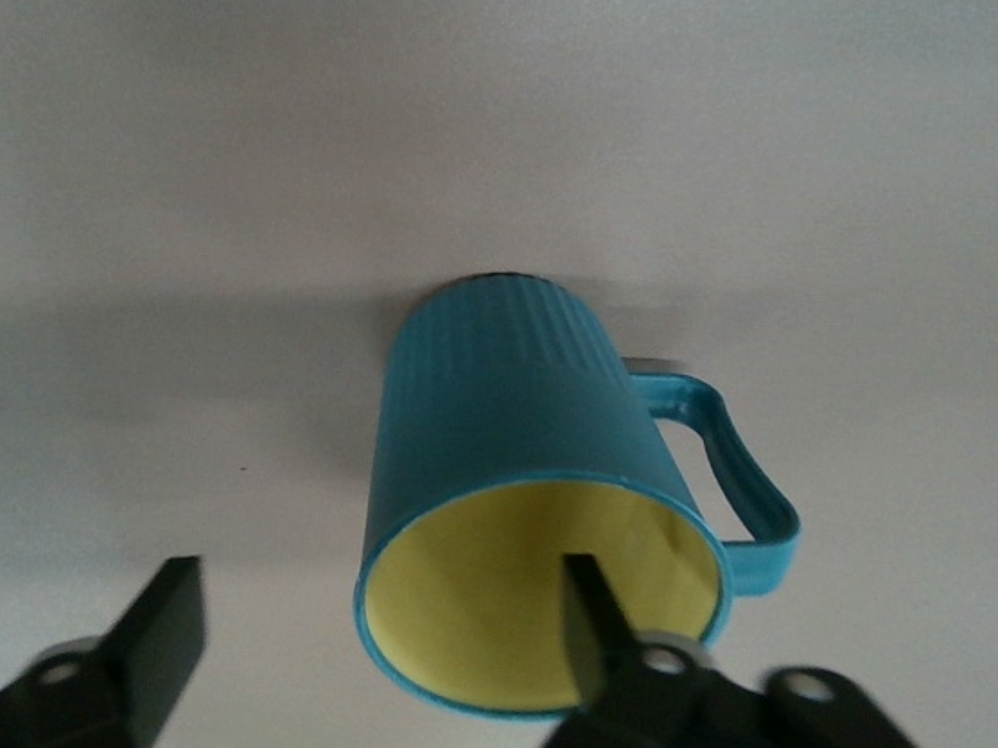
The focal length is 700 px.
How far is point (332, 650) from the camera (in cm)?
29.6
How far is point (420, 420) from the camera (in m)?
0.157
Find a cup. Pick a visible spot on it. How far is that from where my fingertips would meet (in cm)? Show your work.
Where the fingertips would meet: at (382, 573), depth ≈ 16.4 cm
Cup: at (525, 456), depth ≈ 13.2 cm
Forward = object depth - fingertip depth = 13.2 - 16.4 = -3.2 cm
Right of the fingertips ≈ 2.9 cm
Down from the fingertips ≈ -3.4 cm
Distance = sqrt(forward^2 + right^2 + down^2) = sqrt((-3.2)^2 + 2.9^2 + (-3.4)^2) = 5.5 cm
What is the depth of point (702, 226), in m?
0.204
